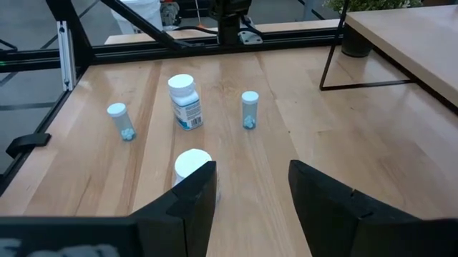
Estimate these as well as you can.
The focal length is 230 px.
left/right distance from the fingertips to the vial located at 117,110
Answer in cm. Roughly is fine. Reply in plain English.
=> Lining my fingers up with the vial located at 117,110 takes a sideways move of 18 centimeters to the left.
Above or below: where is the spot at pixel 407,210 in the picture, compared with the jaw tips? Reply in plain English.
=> In the picture, the spot at pixel 407,210 is below the jaw tips.
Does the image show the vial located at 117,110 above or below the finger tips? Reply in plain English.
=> The vial located at 117,110 appears above the finger tips in the image.
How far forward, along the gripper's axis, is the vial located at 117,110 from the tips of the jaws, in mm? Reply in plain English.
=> Moving straight along its axis, the tool tip reaches the level of the vial located at 117,110 after 237 millimeters.
